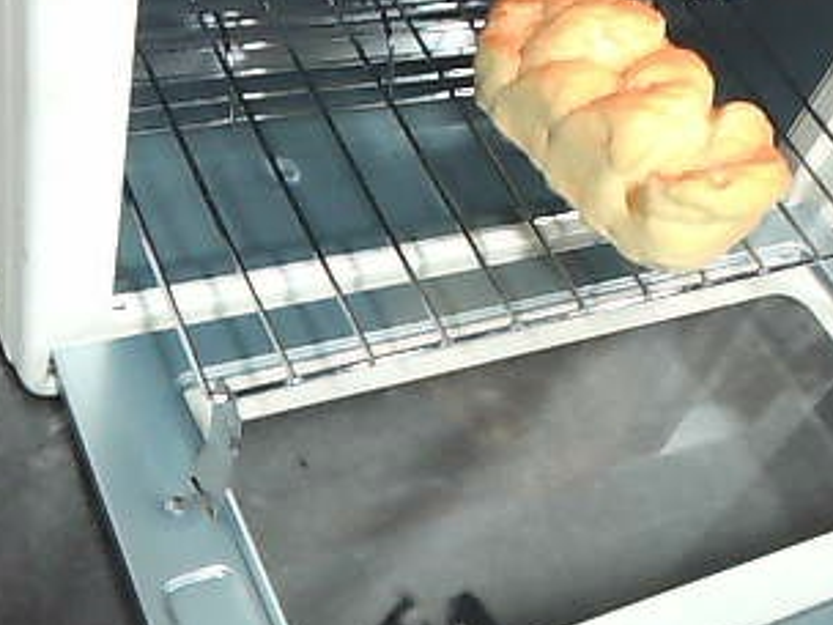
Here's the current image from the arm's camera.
Tell me the actual length of the bread. Give it in mm.
Answer: 108 mm
Can I get the width of the bread, in mm?
Answer: 56 mm
depth of the bread
Give it in mm.
Answer: 365 mm
